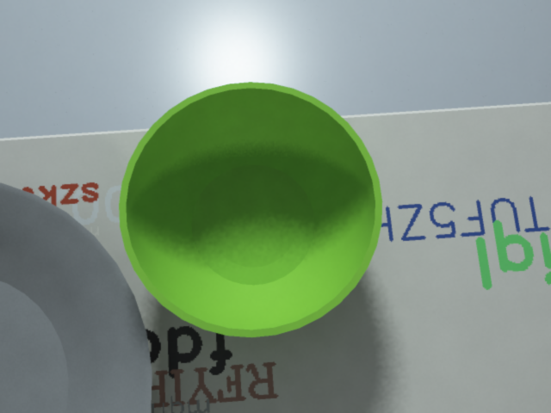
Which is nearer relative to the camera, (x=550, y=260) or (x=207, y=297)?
(x=207, y=297)

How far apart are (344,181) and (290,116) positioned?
3.9 cm

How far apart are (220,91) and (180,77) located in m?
1.058

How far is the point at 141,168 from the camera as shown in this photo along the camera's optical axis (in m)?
0.277

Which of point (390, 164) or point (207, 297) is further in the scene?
point (390, 164)

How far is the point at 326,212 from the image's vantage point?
0.301 m

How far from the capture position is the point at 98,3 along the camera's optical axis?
52.74 inches

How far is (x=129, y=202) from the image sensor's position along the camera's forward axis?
0.269m

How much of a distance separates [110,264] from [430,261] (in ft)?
0.493

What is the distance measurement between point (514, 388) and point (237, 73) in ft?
3.576

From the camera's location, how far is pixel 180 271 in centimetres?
28.7

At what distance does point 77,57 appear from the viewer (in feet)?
4.293

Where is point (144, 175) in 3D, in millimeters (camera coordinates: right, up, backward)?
(-58, 14, -280)

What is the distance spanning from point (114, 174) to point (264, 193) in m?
0.076

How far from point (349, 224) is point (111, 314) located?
4.49 inches

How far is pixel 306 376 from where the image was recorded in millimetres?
292

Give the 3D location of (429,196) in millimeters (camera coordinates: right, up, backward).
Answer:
(76, 5, -313)

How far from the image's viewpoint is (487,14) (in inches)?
52.83

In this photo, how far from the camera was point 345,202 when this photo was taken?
29.3cm

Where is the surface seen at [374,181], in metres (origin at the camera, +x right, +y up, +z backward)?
(0.042, 0.011, -0.269)
